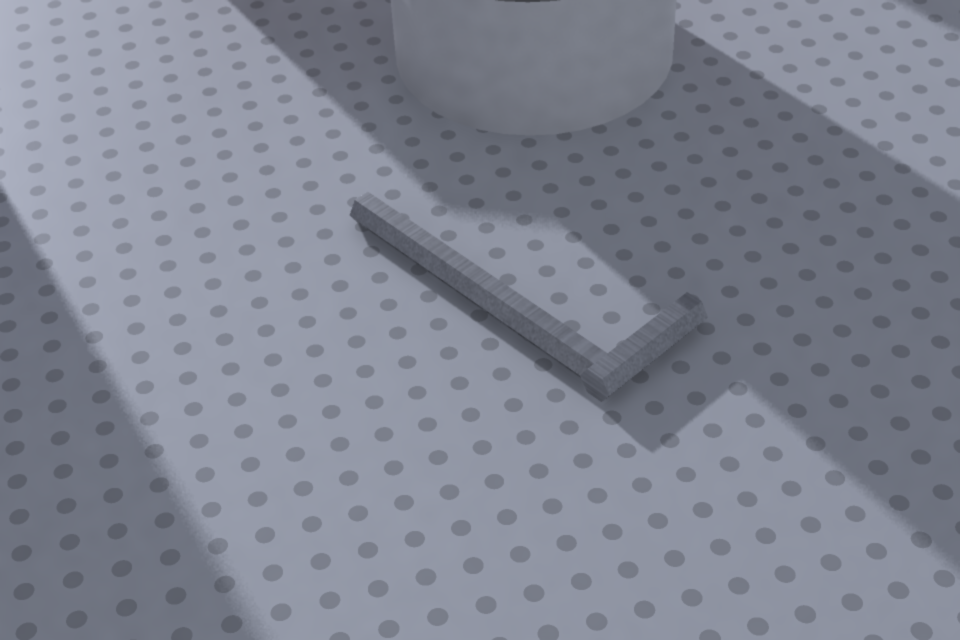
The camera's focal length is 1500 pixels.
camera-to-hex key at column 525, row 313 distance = 33 cm
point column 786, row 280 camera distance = 34 cm
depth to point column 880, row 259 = 35 cm
